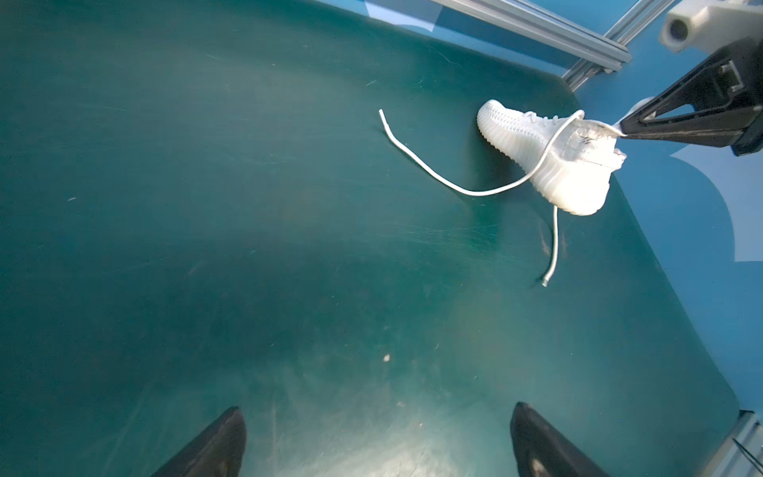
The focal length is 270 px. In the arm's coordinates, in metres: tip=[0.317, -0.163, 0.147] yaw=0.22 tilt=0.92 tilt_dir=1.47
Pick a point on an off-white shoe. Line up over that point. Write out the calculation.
Off-white shoe: pixel (570, 179)
Going straight down, the gripper lands at: (306, 395)
Gap right in the image ~ 0.263 m
Gap up in the image ~ 0.204 m
Image right, in the arm's axes = (cos(yaw), sin(yaw)) = (cos(0.22), sin(0.22)) = (0.976, 0.218)
Image up, in the arm's axes = (-sin(yaw), cos(yaw)) = (-0.218, 0.976)
Move = gap right * image right + gap up * image up = 0.263 * (0.976, 0.218) + 0.204 * (-0.218, 0.976) = (0.212, 0.256) m
Goal = tip + move = (0.317, -0.163) + (0.212, 0.256) = (0.529, 0.093) m
Distance to move = sqrt(0.212**2 + 0.256**2) = 0.332 m
Lined up before the move (within 0.02 m)? 0.332 >= 0.02, so no
